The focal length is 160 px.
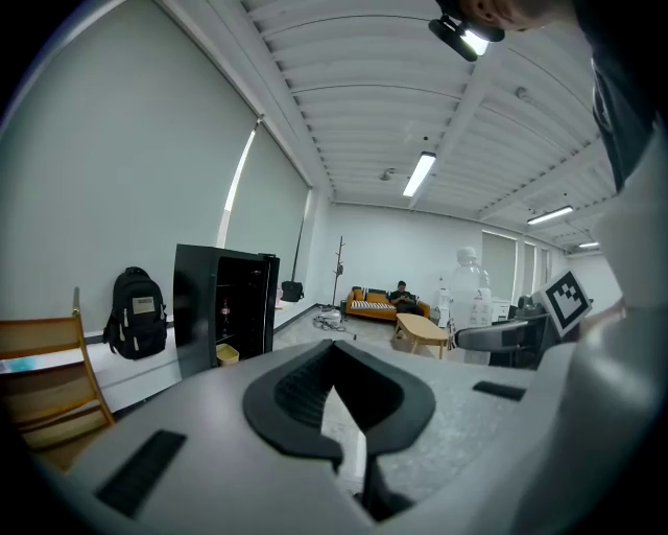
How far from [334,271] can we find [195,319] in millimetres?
3348

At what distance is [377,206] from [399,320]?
2.802 meters

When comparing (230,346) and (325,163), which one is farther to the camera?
(325,163)

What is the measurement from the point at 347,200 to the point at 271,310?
3477 mm

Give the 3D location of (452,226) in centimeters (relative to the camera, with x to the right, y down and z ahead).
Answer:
(306.9, -101.3, 344.2)

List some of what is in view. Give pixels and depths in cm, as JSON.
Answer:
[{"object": "fridge", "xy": [223, 309], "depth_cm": 81.0}]

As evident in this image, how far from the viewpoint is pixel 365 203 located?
365.3 cm

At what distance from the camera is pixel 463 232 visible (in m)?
3.390

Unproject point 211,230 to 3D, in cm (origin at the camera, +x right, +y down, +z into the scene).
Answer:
(-104.3, -29.8, 112.6)

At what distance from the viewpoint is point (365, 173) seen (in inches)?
108.61

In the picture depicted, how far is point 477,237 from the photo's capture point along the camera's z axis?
130.90 inches

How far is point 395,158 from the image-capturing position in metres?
2.147

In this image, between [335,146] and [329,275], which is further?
[329,275]

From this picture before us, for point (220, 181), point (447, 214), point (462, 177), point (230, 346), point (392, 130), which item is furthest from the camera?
point (447, 214)

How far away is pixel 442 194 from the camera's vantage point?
289.5 centimetres

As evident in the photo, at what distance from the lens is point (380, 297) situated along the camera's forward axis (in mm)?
3434

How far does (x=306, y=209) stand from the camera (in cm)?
297.3

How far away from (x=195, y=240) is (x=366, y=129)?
7.556 feet
